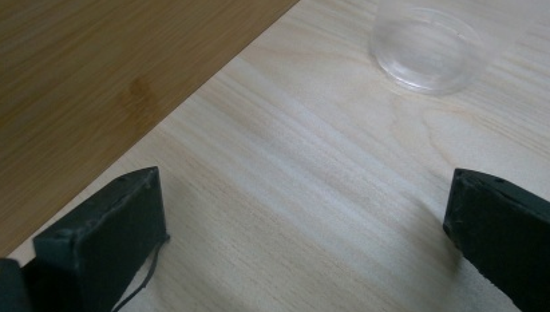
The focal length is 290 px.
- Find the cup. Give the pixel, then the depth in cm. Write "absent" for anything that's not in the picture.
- (426, 48), 10.6cm
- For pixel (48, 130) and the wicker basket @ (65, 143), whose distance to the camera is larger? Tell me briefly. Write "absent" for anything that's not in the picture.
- absent
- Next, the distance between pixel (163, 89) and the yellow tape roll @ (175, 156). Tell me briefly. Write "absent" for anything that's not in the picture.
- absent
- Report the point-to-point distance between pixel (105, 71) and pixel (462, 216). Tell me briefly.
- From pixel (105, 71) to pixel (462, 216) it is 10.7cm.
